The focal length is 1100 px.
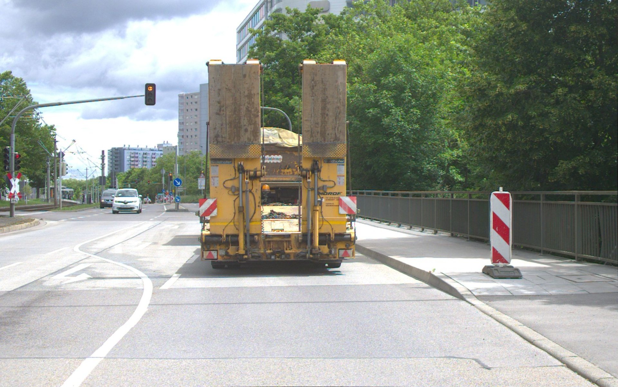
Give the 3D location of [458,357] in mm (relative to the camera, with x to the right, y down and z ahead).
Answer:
(1341, 1478, 9776)

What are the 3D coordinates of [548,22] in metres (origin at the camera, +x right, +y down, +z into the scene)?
(4.97, -3.41, 22.73)

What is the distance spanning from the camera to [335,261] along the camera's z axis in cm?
1792

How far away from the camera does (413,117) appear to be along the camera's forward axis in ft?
175

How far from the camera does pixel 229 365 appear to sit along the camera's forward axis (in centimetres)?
918

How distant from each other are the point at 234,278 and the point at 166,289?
2243mm

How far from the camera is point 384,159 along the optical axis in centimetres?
5447

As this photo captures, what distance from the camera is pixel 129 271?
19859 mm

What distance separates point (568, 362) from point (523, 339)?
1533mm

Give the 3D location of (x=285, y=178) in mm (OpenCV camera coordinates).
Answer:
(-562, -287, 28806)

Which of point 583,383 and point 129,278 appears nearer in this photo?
point 583,383

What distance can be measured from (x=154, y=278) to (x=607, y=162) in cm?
930

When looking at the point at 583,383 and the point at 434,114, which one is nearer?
the point at 583,383

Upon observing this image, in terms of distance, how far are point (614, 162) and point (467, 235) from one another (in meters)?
6.61

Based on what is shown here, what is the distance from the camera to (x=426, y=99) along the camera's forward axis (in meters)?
54.5

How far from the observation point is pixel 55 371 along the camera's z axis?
8995 millimetres

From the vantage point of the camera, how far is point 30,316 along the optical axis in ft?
41.8

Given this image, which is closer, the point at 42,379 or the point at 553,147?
the point at 42,379

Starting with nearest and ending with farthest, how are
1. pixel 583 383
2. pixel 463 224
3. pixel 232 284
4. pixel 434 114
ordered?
pixel 583 383
pixel 232 284
pixel 463 224
pixel 434 114

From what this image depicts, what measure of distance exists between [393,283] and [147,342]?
6955mm

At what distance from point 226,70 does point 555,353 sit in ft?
30.2

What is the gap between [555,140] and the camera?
23.7 m

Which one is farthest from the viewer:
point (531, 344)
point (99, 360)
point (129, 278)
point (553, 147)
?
point (553, 147)
